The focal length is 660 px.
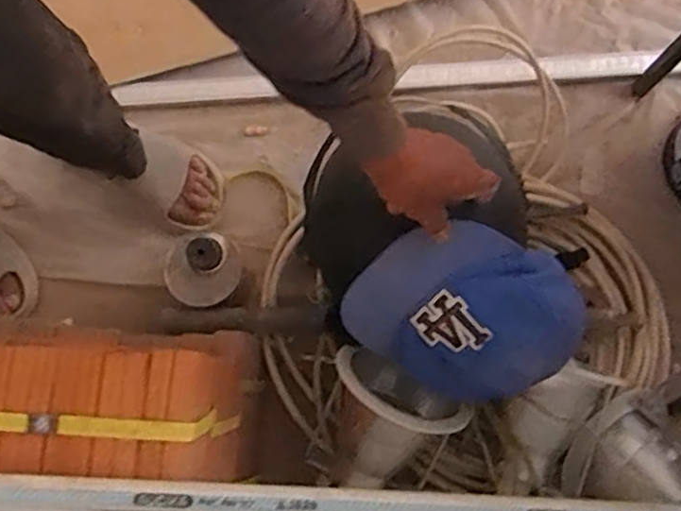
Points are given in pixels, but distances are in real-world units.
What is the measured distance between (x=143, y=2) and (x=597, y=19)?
674mm

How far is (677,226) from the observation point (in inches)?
36.59

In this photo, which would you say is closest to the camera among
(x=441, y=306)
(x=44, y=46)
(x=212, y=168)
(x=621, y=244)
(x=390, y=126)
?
(x=390, y=126)

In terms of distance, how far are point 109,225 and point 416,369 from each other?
53.1 centimetres

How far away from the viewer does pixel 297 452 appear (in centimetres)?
83.8

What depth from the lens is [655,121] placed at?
36.44 inches

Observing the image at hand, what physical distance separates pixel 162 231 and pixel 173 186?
0.245ft

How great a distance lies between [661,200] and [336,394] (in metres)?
0.538

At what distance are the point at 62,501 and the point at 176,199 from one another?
1.579 feet

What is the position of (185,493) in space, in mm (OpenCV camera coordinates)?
(-117, 180, 515)

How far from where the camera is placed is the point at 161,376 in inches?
21.76

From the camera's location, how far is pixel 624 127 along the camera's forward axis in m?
0.936

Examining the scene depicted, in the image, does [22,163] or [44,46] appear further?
[22,163]

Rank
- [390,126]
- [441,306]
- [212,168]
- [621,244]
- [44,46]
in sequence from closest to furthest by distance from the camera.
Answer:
[390,126] → [44,46] → [441,306] → [621,244] → [212,168]

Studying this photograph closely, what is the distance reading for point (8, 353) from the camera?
0.563 meters

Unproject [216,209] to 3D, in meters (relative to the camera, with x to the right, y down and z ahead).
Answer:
(-0.172, -0.065, 0.936)

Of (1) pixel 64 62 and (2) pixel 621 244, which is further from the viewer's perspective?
(2) pixel 621 244

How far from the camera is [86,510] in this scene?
1.679ft

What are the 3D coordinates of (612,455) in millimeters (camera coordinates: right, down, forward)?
(320, 235, 772)

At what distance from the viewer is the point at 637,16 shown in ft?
3.135

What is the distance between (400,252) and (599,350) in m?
0.363

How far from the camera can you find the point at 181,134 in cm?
97.5

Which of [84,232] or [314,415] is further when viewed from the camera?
[84,232]
